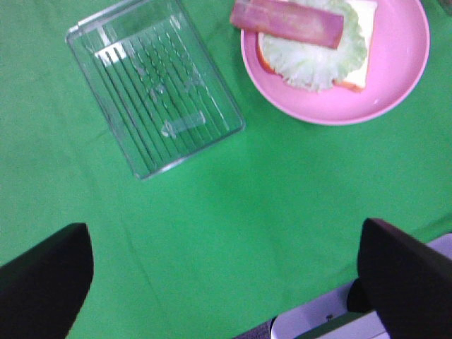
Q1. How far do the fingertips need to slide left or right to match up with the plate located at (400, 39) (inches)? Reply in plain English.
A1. Seen from the wrist camera, the plate is offset from the fingertips by 8 in right.

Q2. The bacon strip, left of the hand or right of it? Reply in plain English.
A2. With the gripper as reference, the bacon strip sits to the right.

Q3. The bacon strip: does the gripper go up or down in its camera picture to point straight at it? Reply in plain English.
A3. In this camera frame, the fingers aim at the bacon strip once they move up.

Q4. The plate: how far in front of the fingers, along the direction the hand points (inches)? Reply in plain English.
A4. The along-axis distance from the fingertips to the plate works out to 13 in.

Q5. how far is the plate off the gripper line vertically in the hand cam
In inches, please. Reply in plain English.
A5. To bring the jaws onto the plate vertically in the wrist view, the gripper should travel 2 in up.

